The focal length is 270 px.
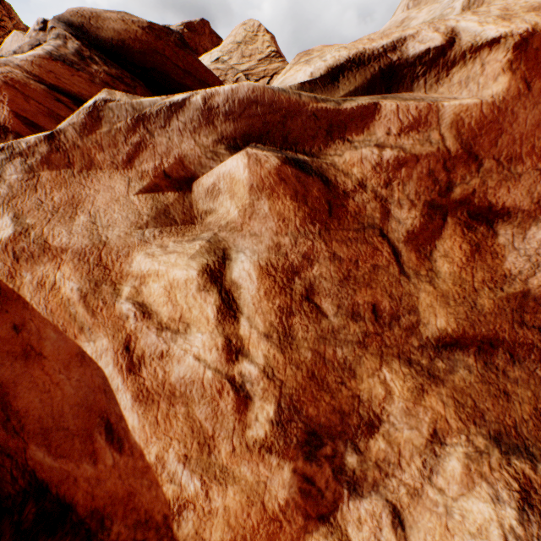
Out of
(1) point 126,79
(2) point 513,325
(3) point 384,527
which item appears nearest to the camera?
(3) point 384,527

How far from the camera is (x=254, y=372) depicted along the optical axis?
336 cm

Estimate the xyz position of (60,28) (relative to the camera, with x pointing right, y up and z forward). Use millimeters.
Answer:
(-6740, 7771, 8680)

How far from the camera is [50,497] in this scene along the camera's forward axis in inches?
133

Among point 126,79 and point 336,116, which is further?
point 126,79

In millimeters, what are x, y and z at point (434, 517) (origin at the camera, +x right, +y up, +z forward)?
(1938, -2930, 3205)

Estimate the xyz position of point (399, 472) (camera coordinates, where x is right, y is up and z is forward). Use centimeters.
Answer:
(160, -251, 336)

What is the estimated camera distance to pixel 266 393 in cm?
333

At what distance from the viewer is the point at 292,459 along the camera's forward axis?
10.7ft

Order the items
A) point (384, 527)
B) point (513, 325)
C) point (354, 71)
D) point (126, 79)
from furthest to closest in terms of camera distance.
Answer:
point (126, 79), point (354, 71), point (513, 325), point (384, 527)

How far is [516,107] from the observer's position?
330 centimetres

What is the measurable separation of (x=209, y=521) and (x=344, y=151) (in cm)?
501

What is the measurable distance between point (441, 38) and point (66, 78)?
955 centimetres

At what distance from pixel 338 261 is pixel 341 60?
324 cm

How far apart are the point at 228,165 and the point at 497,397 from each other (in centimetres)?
475

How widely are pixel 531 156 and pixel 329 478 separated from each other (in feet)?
15.7

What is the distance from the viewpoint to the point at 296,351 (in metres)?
3.43

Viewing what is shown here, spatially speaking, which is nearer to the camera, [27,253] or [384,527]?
[384,527]

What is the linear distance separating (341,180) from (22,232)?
460cm

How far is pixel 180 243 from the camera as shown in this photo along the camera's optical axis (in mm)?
3982

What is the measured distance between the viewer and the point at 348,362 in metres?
3.52

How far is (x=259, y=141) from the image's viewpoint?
3967 millimetres
